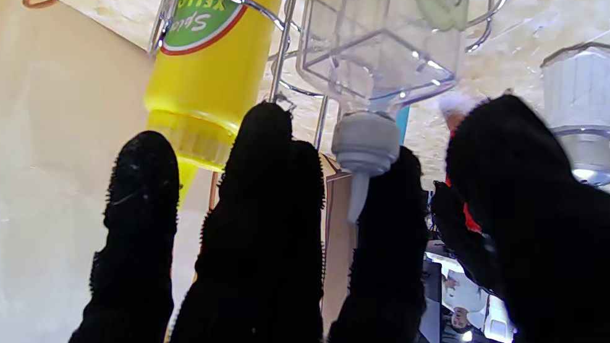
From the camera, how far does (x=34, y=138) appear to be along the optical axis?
266 mm

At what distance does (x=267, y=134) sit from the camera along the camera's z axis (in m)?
0.091

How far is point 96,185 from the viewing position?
0.316 m

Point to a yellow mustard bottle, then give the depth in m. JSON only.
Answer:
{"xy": [216, 59], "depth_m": 0.127}

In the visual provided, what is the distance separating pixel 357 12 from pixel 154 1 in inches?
9.52

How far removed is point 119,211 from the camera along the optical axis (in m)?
0.087

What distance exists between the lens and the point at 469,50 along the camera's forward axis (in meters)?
0.271

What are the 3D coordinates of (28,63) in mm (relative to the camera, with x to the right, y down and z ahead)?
(-230, -90, 262)

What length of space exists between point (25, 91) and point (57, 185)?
0.083 m

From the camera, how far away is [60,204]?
28.6 centimetres

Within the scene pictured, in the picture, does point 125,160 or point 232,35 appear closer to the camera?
point 125,160

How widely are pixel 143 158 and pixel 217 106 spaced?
4.8 centimetres

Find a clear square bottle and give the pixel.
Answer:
[377, 23]

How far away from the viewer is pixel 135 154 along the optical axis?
0.087m

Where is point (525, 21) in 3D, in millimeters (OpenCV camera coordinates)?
(144, -99, 228)

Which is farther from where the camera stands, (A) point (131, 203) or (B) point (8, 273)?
(B) point (8, 273)

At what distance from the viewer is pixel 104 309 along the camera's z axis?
8.5 centimetres

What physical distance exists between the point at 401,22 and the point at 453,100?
304mm

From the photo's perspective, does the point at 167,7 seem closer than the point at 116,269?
No
